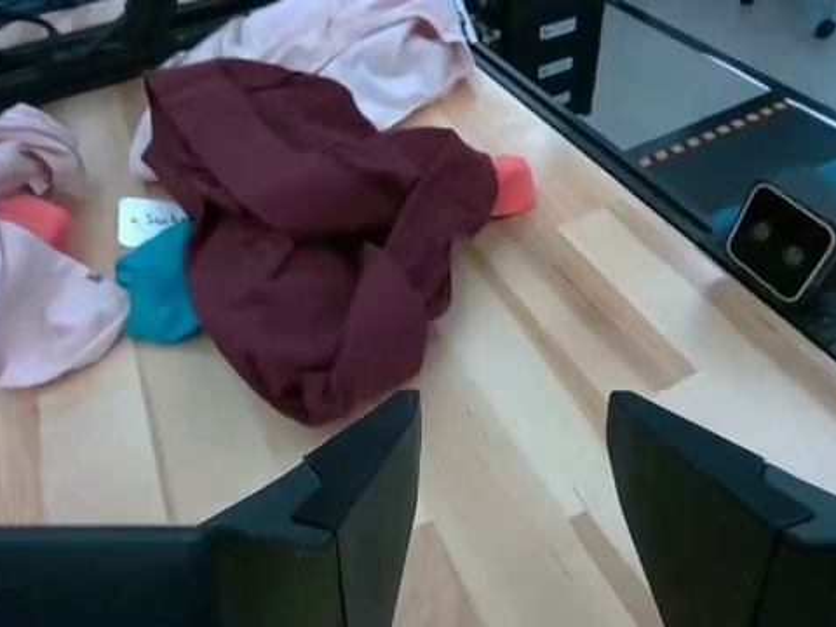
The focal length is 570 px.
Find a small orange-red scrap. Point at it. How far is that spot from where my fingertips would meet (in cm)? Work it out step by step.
Where the fingertips would meet: pixel (519, 417), depth ~ 11.0 cm
Small orange-red scrap: pixel (511, 183), depth ~ 30.7 cm
Forward = object depth - fingertip depth = 30.7 - 11.0 = 19.7 cm
Right of the fingertips ~ 1.4 cm
Down from the fingertips ~ -9.3 cm
Straight-line distance = sqrt(forward**2 + right**2 + down**2) = sqrt(19.7**2 + 1.4**2 + (-9.3)**2) = 21.8 cm
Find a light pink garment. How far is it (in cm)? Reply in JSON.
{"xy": [9, 262], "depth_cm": 26.7}
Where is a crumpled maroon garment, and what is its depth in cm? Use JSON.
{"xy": [323, 227], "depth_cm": 27.5}
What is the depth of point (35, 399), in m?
0.256
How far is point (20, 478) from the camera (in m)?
0.231
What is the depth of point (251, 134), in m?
0.325
